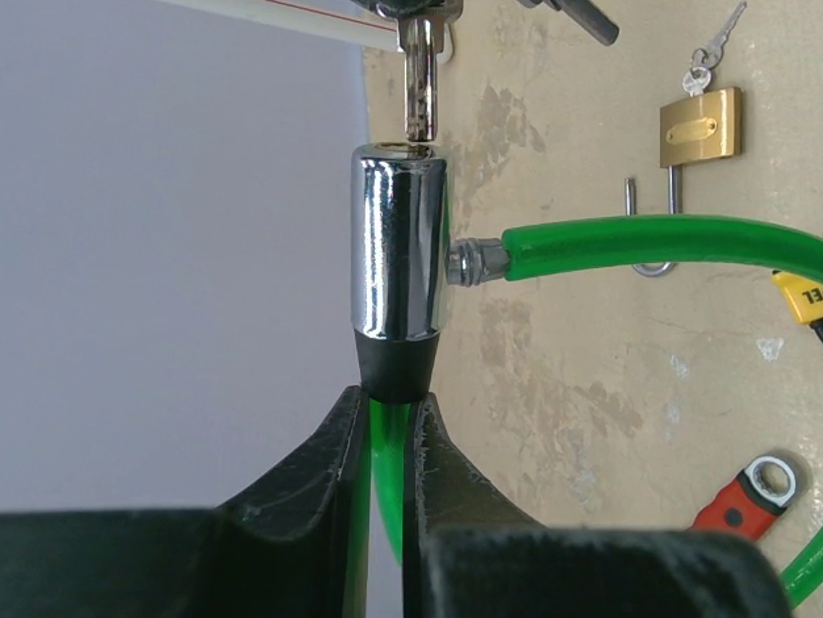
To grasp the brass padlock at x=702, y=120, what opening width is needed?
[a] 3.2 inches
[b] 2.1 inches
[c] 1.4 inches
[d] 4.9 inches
b

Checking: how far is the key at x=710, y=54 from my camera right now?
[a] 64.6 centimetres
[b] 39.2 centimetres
b

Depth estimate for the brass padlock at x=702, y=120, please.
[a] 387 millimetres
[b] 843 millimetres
a

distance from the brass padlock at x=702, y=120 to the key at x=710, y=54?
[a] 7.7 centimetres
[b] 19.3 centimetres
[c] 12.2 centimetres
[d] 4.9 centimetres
d

